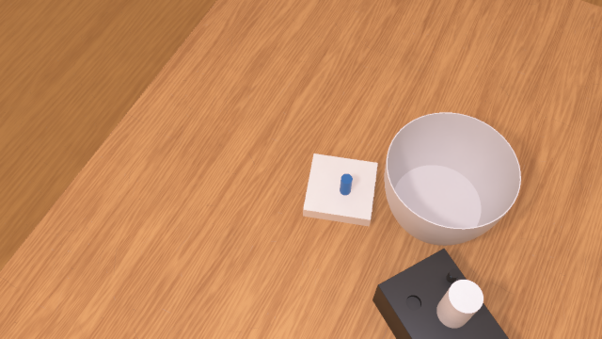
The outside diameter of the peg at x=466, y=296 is 3.4 cm.
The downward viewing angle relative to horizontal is 61 deg.
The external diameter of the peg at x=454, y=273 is 1.0 cm.
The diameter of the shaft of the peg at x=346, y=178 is 1.4 cm.
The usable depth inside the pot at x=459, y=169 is 9.4 cm.
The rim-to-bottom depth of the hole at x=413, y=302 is 0.6 cm.
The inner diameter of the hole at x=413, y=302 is 1.7 cm.
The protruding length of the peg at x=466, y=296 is 5.9 cm.
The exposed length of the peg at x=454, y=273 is 1.7 cm.
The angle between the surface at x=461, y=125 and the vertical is 4 deg.
